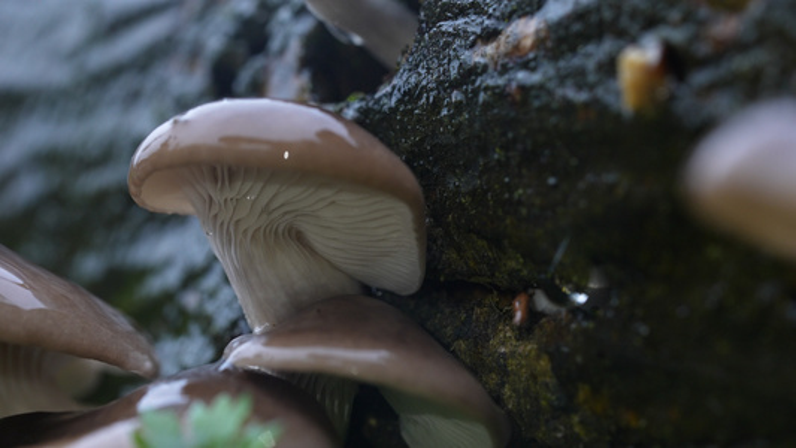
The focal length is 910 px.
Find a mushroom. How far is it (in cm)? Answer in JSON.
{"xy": [287, 200], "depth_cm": 18.3}
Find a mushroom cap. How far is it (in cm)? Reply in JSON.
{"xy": [296, 159], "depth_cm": 15.9}
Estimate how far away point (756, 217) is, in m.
0.121
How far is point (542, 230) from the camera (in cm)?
16.5
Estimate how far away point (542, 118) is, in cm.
16.3
